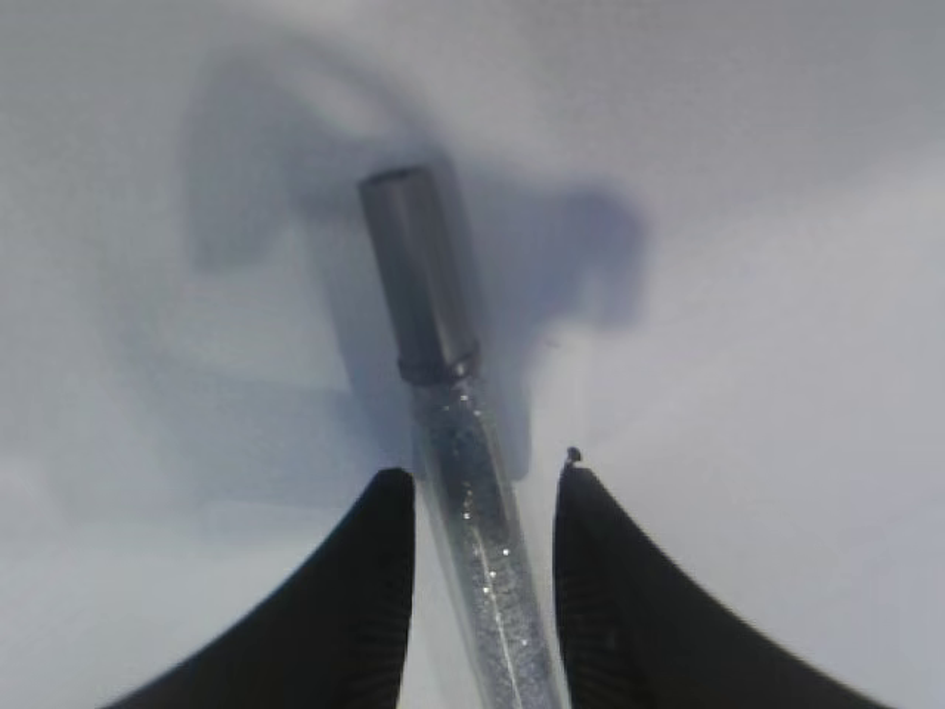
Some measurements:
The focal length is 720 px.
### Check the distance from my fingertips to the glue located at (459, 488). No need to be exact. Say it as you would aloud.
One centimetre

